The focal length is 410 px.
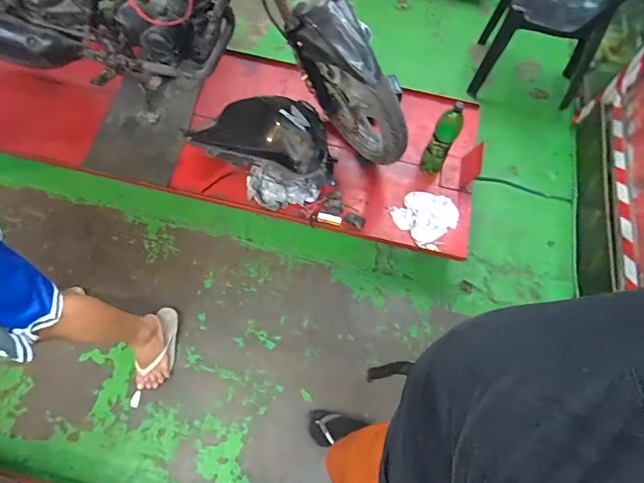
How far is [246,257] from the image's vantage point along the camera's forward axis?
152.7cm

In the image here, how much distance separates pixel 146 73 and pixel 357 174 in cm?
79.9

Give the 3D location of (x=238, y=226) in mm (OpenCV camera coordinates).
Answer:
(-327, -57, 1605)

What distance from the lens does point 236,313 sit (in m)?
1.457

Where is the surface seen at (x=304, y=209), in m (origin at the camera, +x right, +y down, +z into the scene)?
(-0.061, -0.114, 1.442)

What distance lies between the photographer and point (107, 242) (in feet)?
5.157

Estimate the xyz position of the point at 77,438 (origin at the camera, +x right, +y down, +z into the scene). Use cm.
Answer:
(-75.7, 61.1, 127.3)

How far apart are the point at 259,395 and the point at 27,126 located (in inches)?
69.74

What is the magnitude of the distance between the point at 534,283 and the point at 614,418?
4.686 ft

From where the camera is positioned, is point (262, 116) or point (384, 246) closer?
point (262, 116)

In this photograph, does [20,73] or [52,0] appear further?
[20,73]

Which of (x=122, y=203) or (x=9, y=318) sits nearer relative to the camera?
(x=9, y=318)

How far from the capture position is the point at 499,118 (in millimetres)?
1760

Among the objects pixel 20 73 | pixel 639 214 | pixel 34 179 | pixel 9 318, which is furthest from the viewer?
pixel 20 73

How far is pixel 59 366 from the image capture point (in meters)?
1.399

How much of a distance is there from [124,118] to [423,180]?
45.49 inches

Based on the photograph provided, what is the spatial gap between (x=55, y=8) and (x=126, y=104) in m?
0.348

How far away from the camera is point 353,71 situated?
3.592 feet

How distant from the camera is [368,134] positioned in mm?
1485

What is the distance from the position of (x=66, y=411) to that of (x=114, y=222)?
2.228ft

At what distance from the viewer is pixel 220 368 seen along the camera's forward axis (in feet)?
4.572

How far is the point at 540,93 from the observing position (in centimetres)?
201.7

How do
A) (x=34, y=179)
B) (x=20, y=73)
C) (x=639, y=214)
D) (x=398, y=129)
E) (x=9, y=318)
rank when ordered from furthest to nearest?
(x=20, y=73)
(x=34, y=179)
(x=639, y=214)
(x=398, y=129)
(x=9, y=318)
